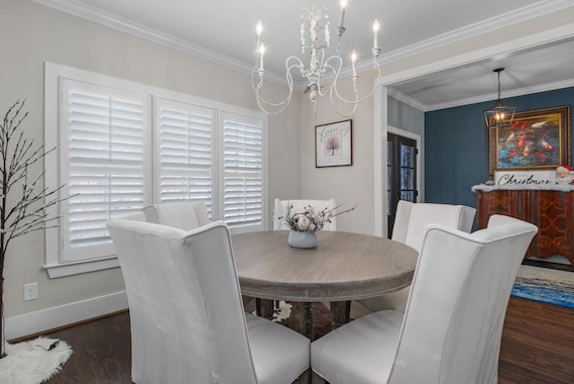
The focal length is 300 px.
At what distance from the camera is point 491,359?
1.11m

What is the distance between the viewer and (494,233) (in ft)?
2.76

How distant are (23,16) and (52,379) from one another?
8.11ft

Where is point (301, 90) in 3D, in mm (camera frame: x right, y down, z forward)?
(199, -1446, 4231)

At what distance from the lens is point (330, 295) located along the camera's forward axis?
3.82 feet

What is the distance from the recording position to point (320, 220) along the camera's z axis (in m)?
1.74

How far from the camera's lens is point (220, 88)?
3342 mm

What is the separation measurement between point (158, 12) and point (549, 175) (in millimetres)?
5456

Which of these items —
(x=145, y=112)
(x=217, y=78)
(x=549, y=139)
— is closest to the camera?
(x=145, y=112)

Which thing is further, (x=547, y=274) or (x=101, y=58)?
(x=547, y=274)

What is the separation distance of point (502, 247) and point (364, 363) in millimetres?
607

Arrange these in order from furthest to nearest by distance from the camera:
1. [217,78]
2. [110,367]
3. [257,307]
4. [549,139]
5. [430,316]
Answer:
[549,139] → [217,78] → [257,307] → [110,367] → [430,316]

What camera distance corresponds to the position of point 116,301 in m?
2.60

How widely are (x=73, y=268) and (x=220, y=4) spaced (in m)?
2.42

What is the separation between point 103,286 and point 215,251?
226 cm

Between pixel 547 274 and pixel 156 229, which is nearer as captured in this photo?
pixel 156 229

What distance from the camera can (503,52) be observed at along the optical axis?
2.62 m

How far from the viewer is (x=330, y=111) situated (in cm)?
394

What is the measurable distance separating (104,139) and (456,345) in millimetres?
2708

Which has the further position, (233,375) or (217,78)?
(217,78)

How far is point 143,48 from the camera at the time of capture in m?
2.75

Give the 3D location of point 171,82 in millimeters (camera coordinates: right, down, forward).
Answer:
(-1152, -1096, 2935)

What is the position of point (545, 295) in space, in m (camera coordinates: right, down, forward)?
(2.61, 1.04, 3.10)
